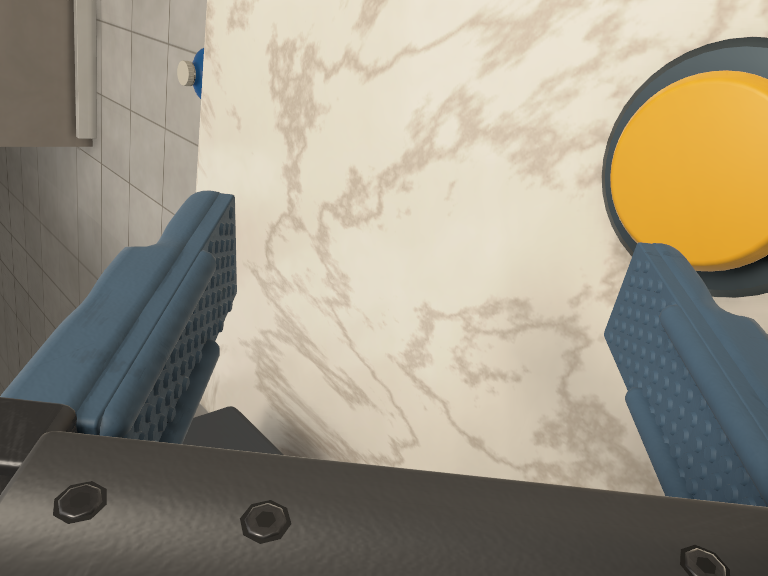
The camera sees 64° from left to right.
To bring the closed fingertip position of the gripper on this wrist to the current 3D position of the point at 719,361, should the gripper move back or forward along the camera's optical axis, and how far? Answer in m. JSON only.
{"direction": "back", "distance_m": 0.045}

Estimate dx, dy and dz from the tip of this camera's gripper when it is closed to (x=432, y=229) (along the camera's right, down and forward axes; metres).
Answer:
(0.019, -0.032, 0.233)

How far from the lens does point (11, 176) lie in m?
3.848

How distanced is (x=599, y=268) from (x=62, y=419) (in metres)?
0.277

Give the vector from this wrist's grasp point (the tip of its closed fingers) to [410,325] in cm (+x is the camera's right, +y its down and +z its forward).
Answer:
(0.7, 3.0, 26.1)

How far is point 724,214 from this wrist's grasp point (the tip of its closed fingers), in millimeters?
150

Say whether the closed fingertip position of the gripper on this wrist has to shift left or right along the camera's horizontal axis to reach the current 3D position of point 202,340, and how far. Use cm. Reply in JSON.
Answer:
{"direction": "left", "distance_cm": 4.9}

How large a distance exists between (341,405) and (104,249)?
277.4cm

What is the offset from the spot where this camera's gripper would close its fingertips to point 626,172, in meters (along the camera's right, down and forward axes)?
(0.093, -0.044, 0.112)

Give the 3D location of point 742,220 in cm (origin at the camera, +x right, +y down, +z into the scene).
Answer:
(13.7, -2.6, 23.6)

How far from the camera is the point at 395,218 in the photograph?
40.8cm

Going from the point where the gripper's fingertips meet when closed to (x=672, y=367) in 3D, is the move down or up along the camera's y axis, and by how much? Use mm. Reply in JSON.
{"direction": "down", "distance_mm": 21}

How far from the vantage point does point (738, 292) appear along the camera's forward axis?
264 millimetres

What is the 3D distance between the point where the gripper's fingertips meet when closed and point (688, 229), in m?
0.149

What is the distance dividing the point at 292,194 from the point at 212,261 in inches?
14.64

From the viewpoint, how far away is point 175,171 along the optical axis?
90.28 inches

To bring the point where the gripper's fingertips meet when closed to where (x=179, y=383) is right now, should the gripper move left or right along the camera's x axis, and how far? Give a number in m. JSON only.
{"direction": "left", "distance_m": 0.049}

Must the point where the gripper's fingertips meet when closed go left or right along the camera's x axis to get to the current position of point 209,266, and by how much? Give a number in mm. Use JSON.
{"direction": "left", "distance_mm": 45}

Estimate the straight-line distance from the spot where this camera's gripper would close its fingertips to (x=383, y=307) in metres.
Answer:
0.278

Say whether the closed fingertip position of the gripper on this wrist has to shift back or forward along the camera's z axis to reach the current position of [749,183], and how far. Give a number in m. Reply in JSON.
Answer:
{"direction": "forward", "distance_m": 0.079}
